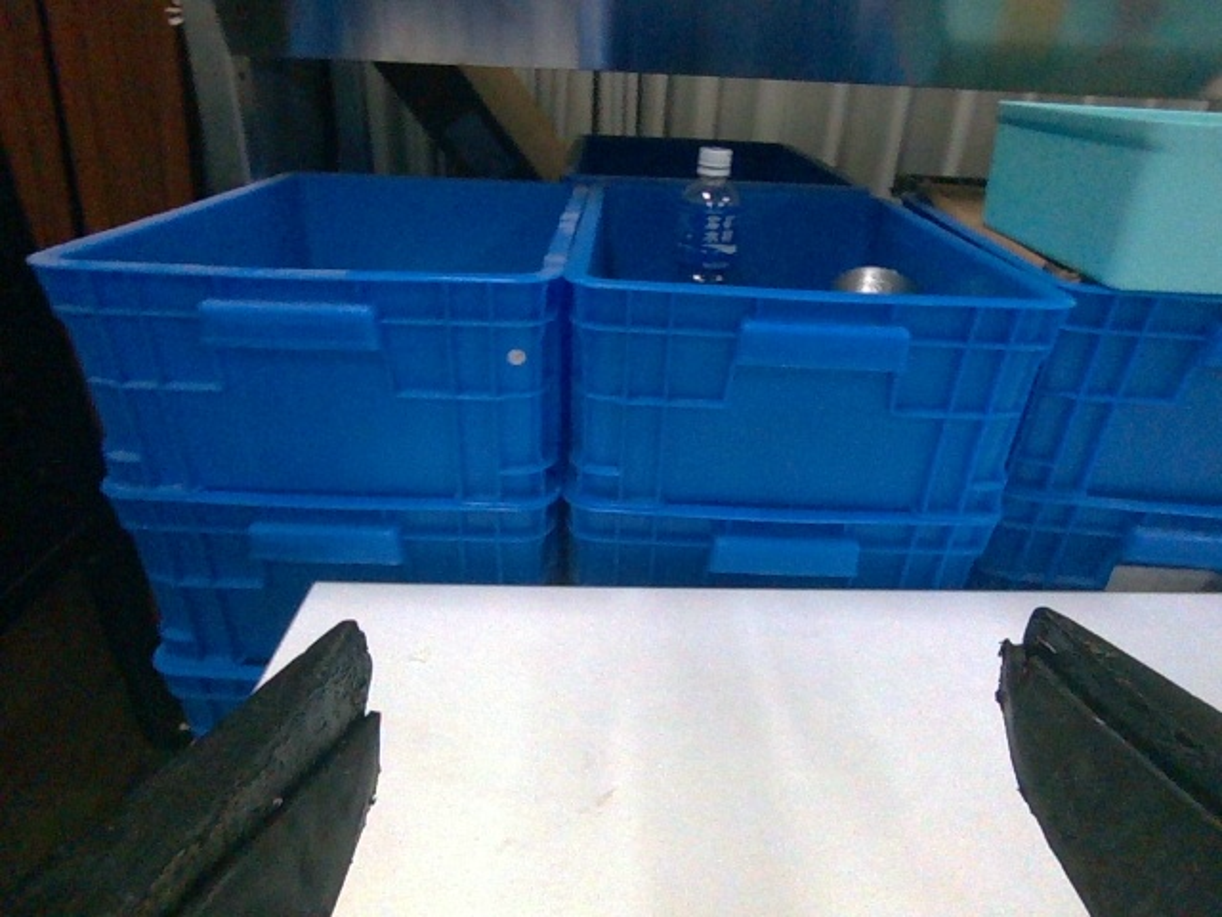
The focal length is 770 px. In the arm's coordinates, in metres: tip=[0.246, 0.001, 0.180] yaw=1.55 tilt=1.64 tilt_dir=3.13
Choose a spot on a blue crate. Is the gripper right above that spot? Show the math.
Blue crate: at (291, 333)
Going straight down, the gripper lands: below the picture
Offset right in the picture ≈ -0.205 m
Offset up in the picture ≈ 0.363 m
Picture right, in the arm's axes = (cos(yaw), sin(yaw)) = (cos(1.55), sin(1.55)) = (0.021, 1.000)
Picture up, in the arm's axes = (-sin(yaw), cos(yaw)) = (-1.000, 0.021)
Move = offset right * picture right + offset up * picture up = -0.205 * (0.021, 1.000) + 0.363 * (-1.000, 0.021) = (-0.367, -0.197) m
Target = tip + move = (0.246, 0.001) + (-0.367, -0.197) = (-0.121, -0.196) m
Distance to move = sqrt((-0.367)^2 + (-0.197)^2) = 0.417 m
Lined up (within 0.02 m)? 0.417 >= 0.02, so no
